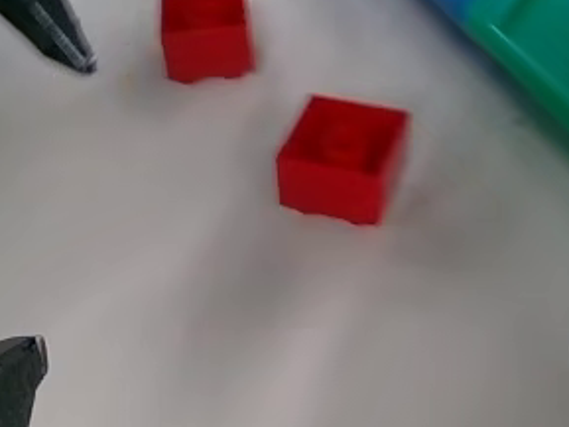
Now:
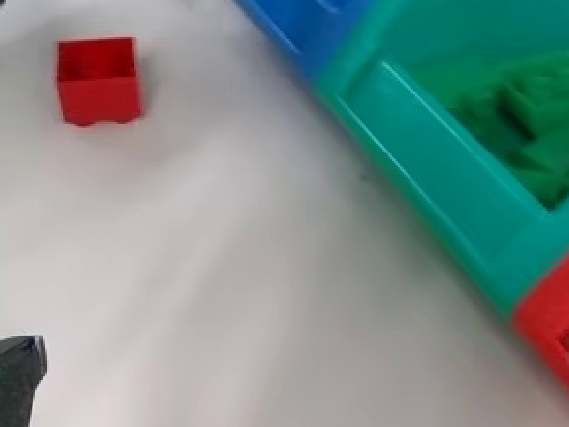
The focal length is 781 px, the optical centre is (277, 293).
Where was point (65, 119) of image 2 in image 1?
[170, 75]
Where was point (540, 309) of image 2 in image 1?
out of view
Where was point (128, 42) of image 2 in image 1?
out of view
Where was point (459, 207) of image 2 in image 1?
out of view
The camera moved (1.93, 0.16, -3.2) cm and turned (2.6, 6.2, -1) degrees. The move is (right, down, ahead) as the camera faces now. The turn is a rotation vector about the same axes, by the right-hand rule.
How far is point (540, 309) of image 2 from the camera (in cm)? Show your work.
Match in image 1: out of view, so can't triangulate
Depth by eye ≈ 20.8 cm
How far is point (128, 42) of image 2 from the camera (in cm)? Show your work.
Match in image 1: out of view, so can't triangulate
Depth by eye ≈ 31.4 cm
